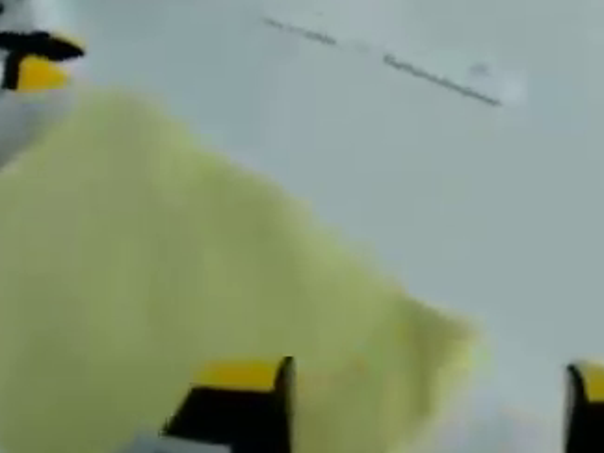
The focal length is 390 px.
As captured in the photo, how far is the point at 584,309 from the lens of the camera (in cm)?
14.6

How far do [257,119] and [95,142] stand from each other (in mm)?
138

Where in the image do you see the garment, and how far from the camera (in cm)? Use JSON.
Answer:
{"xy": [164, 260], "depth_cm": 19.5}

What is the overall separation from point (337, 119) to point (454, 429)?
0.206 metres

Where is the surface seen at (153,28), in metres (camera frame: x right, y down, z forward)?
(-0.215, -0.244, 0.447)

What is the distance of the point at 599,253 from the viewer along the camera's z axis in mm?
162

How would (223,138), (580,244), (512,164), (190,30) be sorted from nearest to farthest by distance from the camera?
(580,244) → (512,164) → (223,138) → (190,30)

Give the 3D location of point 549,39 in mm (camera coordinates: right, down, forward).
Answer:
(269, -213, 339)

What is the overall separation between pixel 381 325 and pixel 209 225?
0.345 feet

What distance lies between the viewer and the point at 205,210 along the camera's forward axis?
21.5cm

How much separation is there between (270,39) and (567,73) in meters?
0.301

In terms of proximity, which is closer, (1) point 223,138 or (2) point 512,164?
(2) point 512,164

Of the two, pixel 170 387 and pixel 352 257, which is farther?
pixel 352 257

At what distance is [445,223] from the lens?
0.192 m

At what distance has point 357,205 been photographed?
0.208m

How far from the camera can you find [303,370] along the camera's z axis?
0.488 ft

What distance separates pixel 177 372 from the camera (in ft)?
0.512

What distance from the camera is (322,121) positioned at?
0.263 metres
